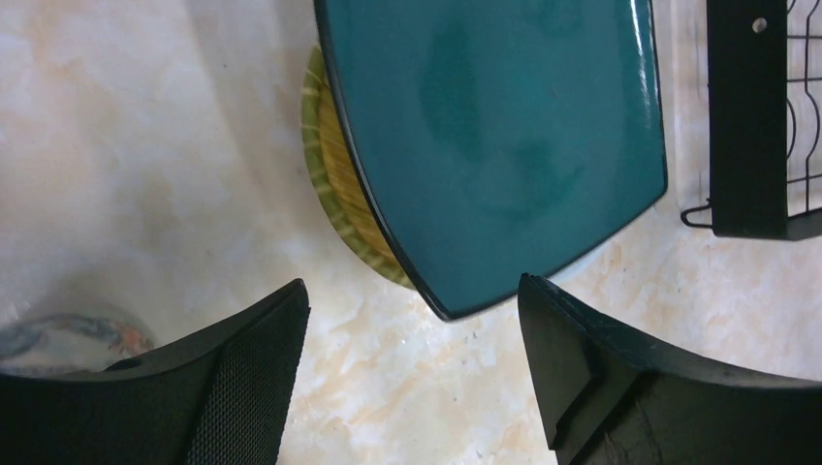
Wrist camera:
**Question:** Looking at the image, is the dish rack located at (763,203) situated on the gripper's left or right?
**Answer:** right

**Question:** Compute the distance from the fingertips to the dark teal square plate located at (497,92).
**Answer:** 0.099 m

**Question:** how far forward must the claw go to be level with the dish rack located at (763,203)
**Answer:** 0.128 m

